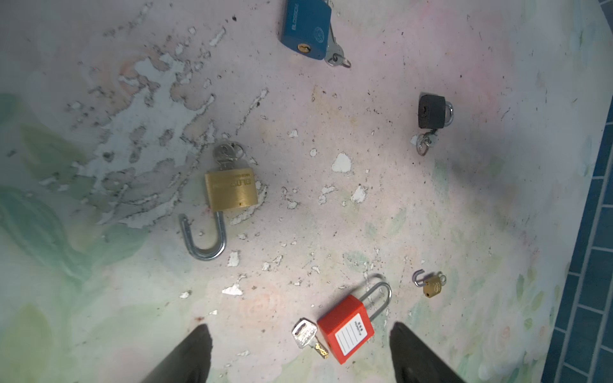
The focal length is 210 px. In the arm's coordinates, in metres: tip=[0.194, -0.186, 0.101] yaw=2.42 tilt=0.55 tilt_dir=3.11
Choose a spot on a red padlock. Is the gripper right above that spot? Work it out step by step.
Red padlock: pixel (345, 326)
Spot straight below the gripper: (247, 261)
Gap right in the image: about 0.084 m
Gap up in the image: about -0.064 m
Image right, in the arm's axes = (cos(yaw), sin(yaw)) = (cos(2.42), sin(2.42)) = (-0.751, 0.661)
Image up, in the arm's axes = (-sin(yaw), cos(yaw)) = (-0.661, -0.751)
Move = gap right * image right + gap up * image up = 0.084 * (-0.751, 0.661) + (-0.064) * (-0.661, -0.751) = (-0.021, 0.104) m
Goal = tip + move = (0.194, -0.186) + (-0.021, 0.104) = (0.173, -0.082) m
Length of the move = sqrt((-0.021)^2 + 0.104^2) = 0.106 m
Lined up (within 0.02 m)? 0.106 >= 0.02, so no
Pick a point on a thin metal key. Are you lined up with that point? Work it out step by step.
Thin metal key: pixel (305, 330)
Spot straight below the gripper: (247, 261)
Gap right in the image: about 0.051 m
Gap up in the image: about -0.071 m
Image right, in the arm's axes = (cos(yaw), sin(yaw)) = (cos(2.42), sin(2.42)) = (-0.751, 0.661)
Image up, in the arm's axes = (-sin(yaw), cos(yaw)) = (-0.661, -0.751)
Move = gap right * image right + gap up * image up = 0.051 * (-0.751, 0.661) + (-0.071) * (-0.661, -0.751) = (0.009, 0.087) m
Goal = tip + move = (0.194, -0.186) + (0.009, 0.087) = (0.203, -0.099) m
Length of the move = sqrt(0.009^2 + 0.087^2) = 0.087 m
Lined up (within 0.02 m)? 0.087 >= 0.02, so no
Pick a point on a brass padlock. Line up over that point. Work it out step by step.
Brass padlock: pixel (433, 282)
Spot straight below the gripper: (247, 261)
Gap right in the image: about 0.223 m
Gap up in the image: about -0.055 m
Image right, in the arm's axes = (cos(yaw), sin(yaw)) = (cos(2.42), sin(2.42)) = (-0.751, 0.661)
Image up, in the arm's axes = (-sin(yaw), cos(yaw)) = (-0.661, -0.751)
Move = gap right * image right + gap up * image up = 0.223 * (-0.751, 0.661) + (-0.055) * (-0.661, -0.751) = (-0.131, 0.189) m
Goal = tip + move = (0.194, -0.186) + (-0.131, 0.189) = (0.063, 0.003) m
Length of the move = sqrt((-0.131)^2 + 0.189^2) = 0.230 m
Lined up before moving (within 0.02 m)? 0.230 >= 0.02, so no
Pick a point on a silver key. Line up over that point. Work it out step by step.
Silver key: pixel (335, 56)
Spot straight below the gripper: (247, 261)
Gap right in the image: about 0.081 m
Gap up in the image: about 0.163 m
Image right, in the arm's axes = (cos(yaw), sin(yaw)) = (cos(2.42), sin(2.42)) = (-0.751, 0.661)
Image up, in the arm's axes = (-sin(yaw), cos(yaw)) = (-0.661, -0.751)
Move = gap right * image right + gap up * image up = 0.081 * (-0.751, 0.661) + 0.163 * (-0.661, -0.751) = (-0.169, -0.069) m
Goal = tip + move = (0.194, -0.186) + (-0.169, -0.069) = (0.025, -0.255) m
Length of the move = sqrt((-0.169)^2 + (-0.069)^2) = 0.183 m
Lined up before moving (within 0.02 m)? 0.183 >= 0.02, so no
